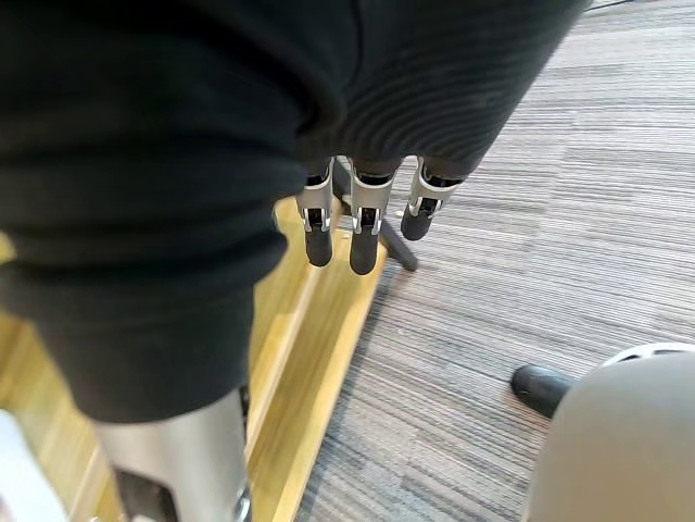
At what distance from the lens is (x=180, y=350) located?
0.052 m

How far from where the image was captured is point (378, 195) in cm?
12.7

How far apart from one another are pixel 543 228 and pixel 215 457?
0.610m

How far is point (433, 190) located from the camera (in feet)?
0.412

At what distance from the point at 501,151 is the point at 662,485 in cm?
61.0

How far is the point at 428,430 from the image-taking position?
54.0 cm

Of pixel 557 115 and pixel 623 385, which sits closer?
pixel 623 385

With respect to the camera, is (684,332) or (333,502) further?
(333,502)

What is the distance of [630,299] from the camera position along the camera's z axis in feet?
1.512

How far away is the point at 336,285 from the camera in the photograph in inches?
22.59

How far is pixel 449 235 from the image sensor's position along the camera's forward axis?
0.614m

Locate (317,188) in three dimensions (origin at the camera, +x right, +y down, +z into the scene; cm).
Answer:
(-0.8, -3.2, 12.2)

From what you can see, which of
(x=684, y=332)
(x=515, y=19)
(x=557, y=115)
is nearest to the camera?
(x=515, y=19)

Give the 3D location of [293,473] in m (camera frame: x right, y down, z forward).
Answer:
(-0.073, 0.323, 0.527)

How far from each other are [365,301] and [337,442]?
276 mm

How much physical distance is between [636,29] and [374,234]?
76.1 cm

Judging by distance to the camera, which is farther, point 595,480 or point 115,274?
point 595,480

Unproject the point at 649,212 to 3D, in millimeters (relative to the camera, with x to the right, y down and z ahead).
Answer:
(460, -90, 477)

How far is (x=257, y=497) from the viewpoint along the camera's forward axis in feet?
1.770

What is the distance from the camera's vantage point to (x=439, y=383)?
55.2 cm

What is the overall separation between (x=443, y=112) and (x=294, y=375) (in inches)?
21.87

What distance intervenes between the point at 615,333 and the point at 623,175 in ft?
0.814

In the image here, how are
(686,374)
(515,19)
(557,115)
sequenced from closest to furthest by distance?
1. (515,19)
2. (686,374)
3. (557,115)
